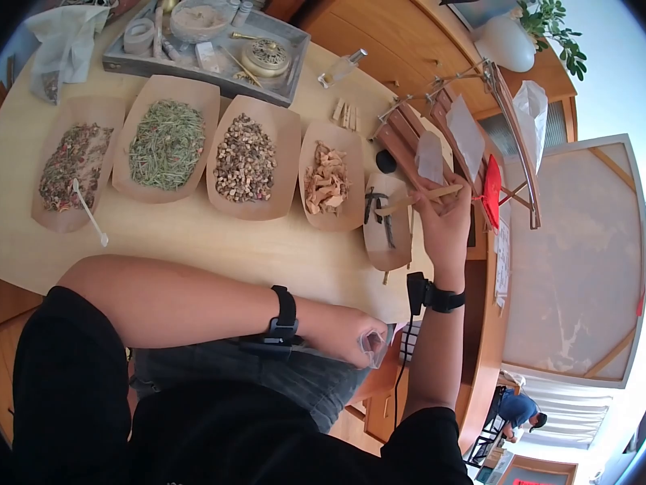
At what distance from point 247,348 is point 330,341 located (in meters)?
0.107

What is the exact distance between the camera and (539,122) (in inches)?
8.81

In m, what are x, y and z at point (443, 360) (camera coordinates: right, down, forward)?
(0.194, 0.192, 0.336)

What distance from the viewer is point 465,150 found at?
0.336m

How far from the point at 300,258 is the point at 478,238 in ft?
2.160

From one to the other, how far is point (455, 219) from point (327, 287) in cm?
23.3

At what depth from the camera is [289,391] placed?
45.3 centimetres

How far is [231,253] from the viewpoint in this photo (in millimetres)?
308

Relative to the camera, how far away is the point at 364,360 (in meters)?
0.307

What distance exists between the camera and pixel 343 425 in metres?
1.268

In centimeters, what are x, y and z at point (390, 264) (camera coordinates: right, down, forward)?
(12.3, 4.0, 44.1)

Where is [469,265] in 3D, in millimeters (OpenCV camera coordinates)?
(505, 79, 750)

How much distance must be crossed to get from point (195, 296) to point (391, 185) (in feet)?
1.275

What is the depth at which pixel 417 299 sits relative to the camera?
37.2cm

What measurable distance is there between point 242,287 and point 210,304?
42 millimetres

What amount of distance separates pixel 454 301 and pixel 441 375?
129 millimetres

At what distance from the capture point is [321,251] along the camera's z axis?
0.385m

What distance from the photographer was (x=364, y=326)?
325 millimetres
